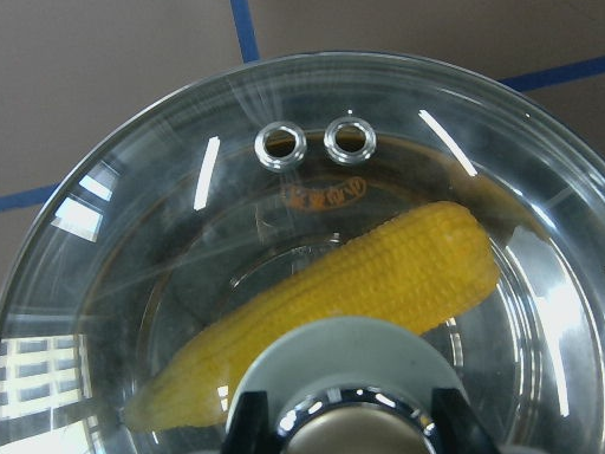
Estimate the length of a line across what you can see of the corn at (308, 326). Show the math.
Actual size ≈ 17.0 cm
Edges: (125, 422), (486, 235)
Size in the image = √((486 − 125)² + (422 − 235)²) = 407 px
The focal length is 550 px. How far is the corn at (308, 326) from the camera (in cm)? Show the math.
Distance from the camera = focal length × actual size ÷ size in the image = 550 × 17.0 ÷ 407 = 23.0 cm
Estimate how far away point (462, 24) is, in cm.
32.8
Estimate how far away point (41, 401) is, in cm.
19.3
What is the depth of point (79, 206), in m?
0.194
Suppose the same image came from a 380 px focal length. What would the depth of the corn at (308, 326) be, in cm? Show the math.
Distance from the camera = focal length × actual size ÷ size in the image = 380 × 17.0 ÷ 407 = 15.9 cm
